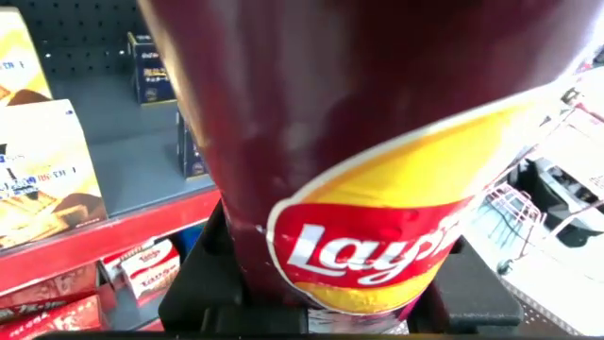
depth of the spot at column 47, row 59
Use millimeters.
about 454 mm
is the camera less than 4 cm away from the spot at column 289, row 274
no
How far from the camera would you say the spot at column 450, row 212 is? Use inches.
about 2.0 in
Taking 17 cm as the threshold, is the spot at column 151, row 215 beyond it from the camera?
yes
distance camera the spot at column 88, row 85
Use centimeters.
about 48.3 cm
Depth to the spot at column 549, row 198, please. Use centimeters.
about 176.1 cm
